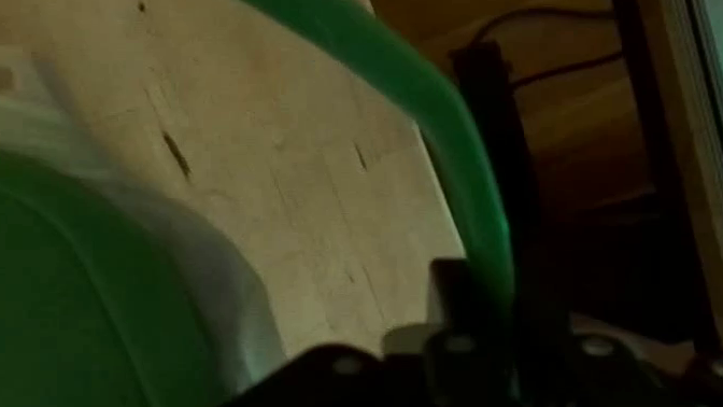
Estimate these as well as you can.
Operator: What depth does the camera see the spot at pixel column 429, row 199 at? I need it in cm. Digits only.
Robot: 35.3
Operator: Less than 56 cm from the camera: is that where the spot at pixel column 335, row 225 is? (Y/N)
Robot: Y
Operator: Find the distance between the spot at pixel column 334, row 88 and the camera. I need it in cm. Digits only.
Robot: 35.2
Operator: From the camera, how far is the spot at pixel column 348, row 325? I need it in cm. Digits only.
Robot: 35.0
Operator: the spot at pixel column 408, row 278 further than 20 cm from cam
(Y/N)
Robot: Y
